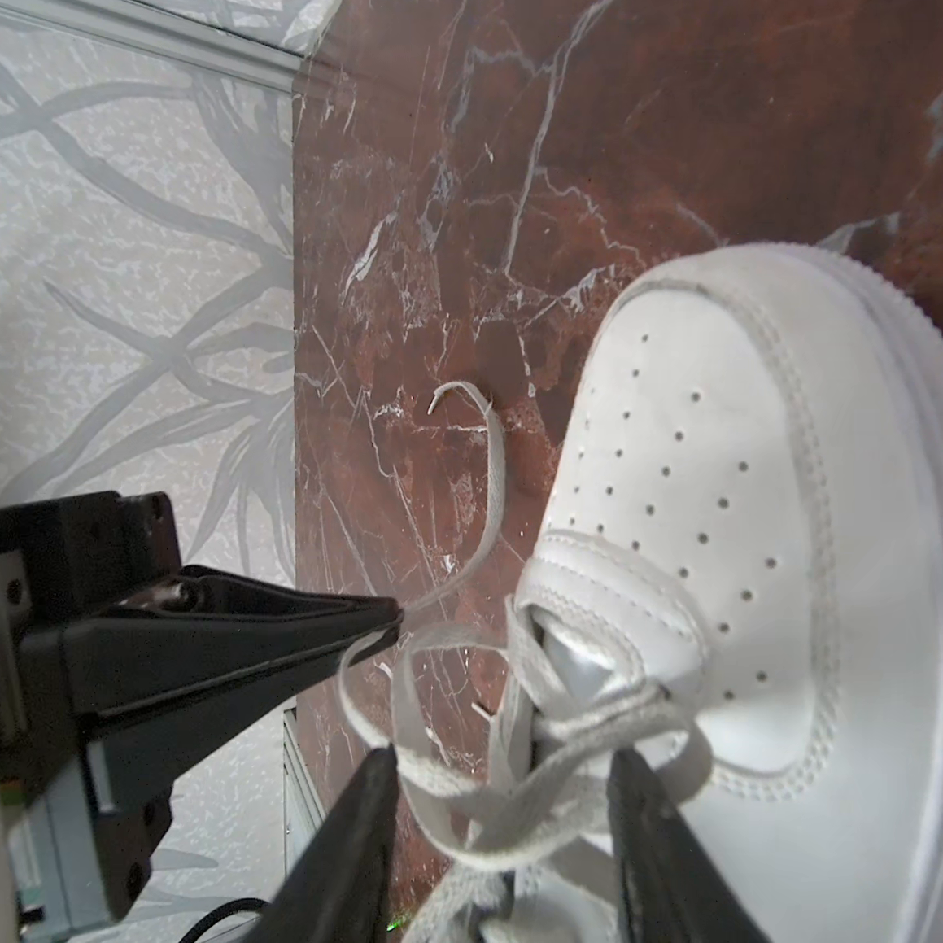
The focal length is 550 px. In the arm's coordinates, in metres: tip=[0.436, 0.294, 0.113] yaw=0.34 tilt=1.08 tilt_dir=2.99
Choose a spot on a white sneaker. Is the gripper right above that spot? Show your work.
White sneaker: at (772, 595)
Where the gripper would land: (593, 733)
Gap right in the image ≈ 0.021 m
Gap up in the image ≈ 0.026 m
Image right, in the arm's axes = (cos(yaw), sin(yaw)) = (cos(0.34), sin(0.34)) = (0.943, 0.333)
Image up, in the arm's axes = (-sin(yaw), cos(yaw)) = (-0.333, 0.943)
Move = gap right * image right + gap up * image up = 0.021 * (0.943, 0.333) + 0.026 * (-0.333, 0.943) = (0.011, 0.032) m
New position = tip + move = (0.436, 0.294) + (0.011, 0.032) = (0.447, 0.326) m
Distance to move = sqrt(0.011^2 + 0.032^2) = 0.034 m
Lined up (within 0.02 m)? 0.034 >= 0.02, so no
